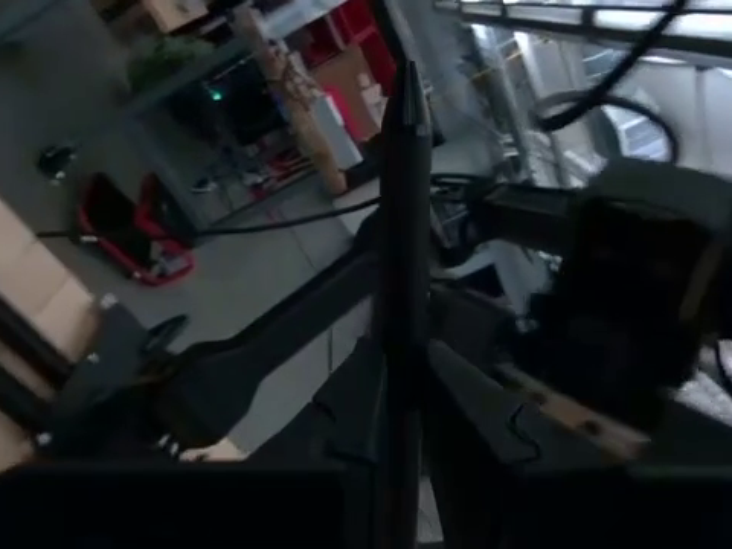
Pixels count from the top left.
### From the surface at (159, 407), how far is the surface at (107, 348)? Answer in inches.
5.5

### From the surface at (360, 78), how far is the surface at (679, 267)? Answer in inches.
99.8

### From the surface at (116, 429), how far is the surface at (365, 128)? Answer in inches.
90.6

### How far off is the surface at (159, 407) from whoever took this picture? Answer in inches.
16.4

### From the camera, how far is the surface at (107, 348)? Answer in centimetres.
51.2

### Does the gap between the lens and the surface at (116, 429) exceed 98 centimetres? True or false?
false

